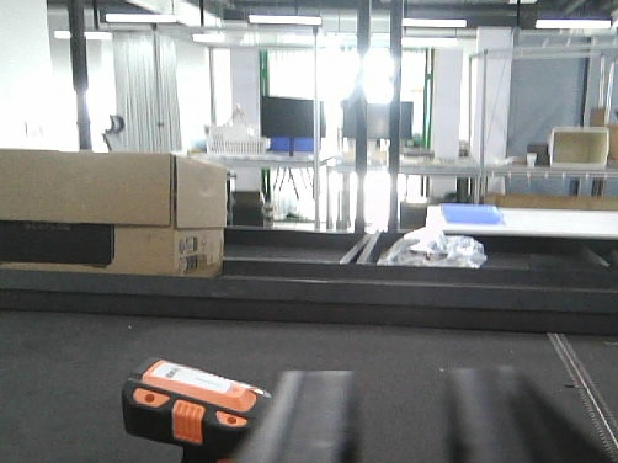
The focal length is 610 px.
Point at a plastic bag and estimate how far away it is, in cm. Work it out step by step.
Location: (425, 246)
Edge pixels: (392, 246), (483, 249)
Span in pixels = √((483 − 392)² + (249 − 246)²) = 91 px
Actual span ≈ 27.9 cm
Distance = focal length × actual span ÷ span in pixels = 610 × 27.9 ÷ 91 = 187.0 cm
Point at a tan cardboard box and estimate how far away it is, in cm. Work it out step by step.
Location: (160, 203)
Edge pixels: (110, 273), (114, 153)
Span in pixels = √((114 − 110)² + (273 − 153)²) = 120 px
Actual span ≈ 21.6 cm
Distance = focal length × actual span ÷ span in pixels = 610 × 21.6 ÷ 120 = 109.8 cm
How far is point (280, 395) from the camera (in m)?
0.097
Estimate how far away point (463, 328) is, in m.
1.070
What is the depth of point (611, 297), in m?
1.038
